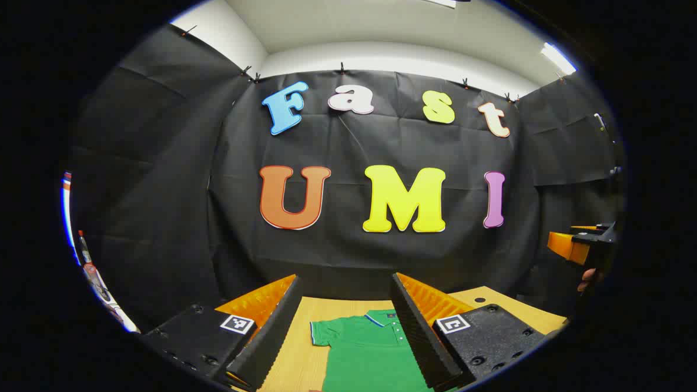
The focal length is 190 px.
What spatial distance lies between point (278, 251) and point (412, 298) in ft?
2.413

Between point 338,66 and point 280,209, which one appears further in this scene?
point 338,66

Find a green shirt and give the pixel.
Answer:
(368,361)

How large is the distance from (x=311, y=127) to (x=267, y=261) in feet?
2.419

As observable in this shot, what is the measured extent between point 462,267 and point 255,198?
3.354ft

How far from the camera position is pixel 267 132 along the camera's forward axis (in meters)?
0.865

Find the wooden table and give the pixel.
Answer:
(294, 351)

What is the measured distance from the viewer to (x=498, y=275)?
0.671 meters

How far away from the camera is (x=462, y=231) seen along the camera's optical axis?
71.6 centimetres

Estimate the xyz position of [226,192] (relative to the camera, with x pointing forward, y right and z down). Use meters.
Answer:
(0.743, -0.566, -0.023)

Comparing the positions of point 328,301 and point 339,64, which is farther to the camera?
point 339,64

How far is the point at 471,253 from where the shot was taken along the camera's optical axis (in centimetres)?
70.0

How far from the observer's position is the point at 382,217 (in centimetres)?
74.6

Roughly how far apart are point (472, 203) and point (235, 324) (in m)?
0.936

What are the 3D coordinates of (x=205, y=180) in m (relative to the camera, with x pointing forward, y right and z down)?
(0.694, -0.672, -0.087)

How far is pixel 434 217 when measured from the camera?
735mm

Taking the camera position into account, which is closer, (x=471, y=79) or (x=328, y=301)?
(x=328, y=301)

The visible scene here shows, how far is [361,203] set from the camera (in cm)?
76.7

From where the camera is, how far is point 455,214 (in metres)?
0.735
